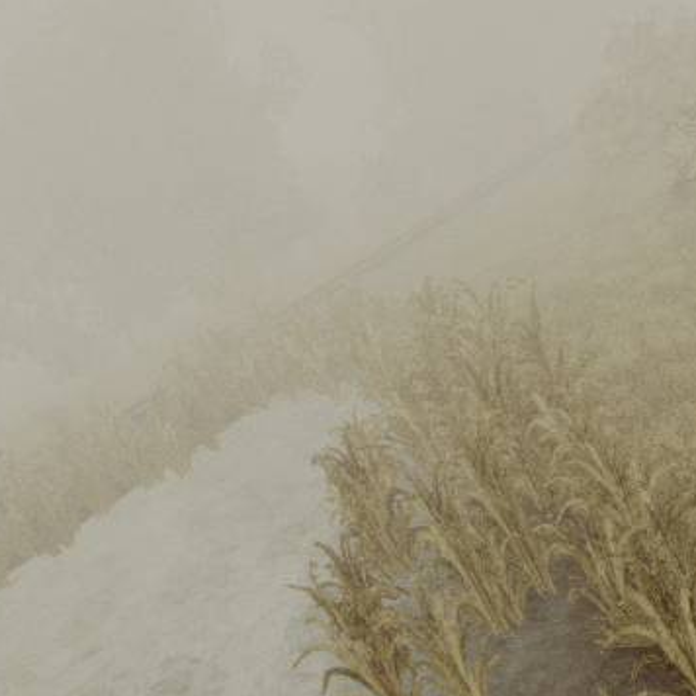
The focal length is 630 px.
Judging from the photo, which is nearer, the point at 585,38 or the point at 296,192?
the point at 296,192

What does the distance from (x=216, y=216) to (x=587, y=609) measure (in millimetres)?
24417

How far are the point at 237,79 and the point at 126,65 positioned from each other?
6022 millimetres

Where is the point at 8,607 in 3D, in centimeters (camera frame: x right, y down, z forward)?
(-701, 534, 1148)

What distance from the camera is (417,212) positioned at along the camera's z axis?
30.2 m

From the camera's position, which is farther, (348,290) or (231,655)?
(348,290)

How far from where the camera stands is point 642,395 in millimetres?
7788

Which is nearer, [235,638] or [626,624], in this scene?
[626,624]

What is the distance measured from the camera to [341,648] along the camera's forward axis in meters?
4.72

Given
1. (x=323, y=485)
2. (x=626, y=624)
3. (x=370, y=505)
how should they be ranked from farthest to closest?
(x=323, y=485)
(x=370, y=505)
(x=626, y=624)

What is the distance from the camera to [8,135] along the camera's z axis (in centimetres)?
2607

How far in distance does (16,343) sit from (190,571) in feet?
66.7

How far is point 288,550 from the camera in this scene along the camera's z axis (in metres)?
8.87

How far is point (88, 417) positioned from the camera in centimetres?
2069

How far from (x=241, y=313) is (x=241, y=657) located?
21.6 metres

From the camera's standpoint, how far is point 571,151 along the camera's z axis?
23.5 meters

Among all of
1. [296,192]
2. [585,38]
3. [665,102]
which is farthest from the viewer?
[585,38]

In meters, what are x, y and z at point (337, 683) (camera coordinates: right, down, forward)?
(-0.12, 3.42, 6.03)

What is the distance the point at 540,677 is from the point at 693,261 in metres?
7.77

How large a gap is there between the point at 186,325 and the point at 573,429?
29.3m
